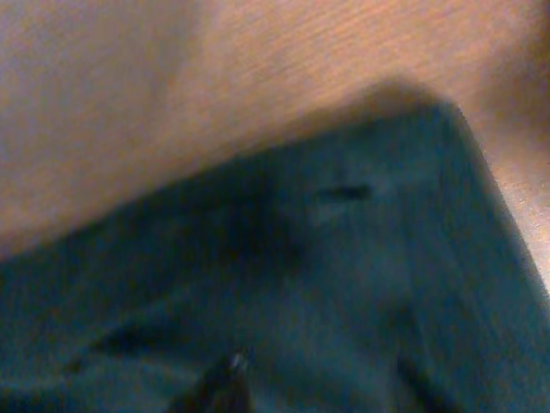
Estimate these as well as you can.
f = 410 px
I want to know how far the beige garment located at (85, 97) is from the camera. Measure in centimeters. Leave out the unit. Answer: 17.6
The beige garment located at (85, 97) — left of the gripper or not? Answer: yes
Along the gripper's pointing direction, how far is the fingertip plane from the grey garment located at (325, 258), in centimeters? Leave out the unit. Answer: 6.0
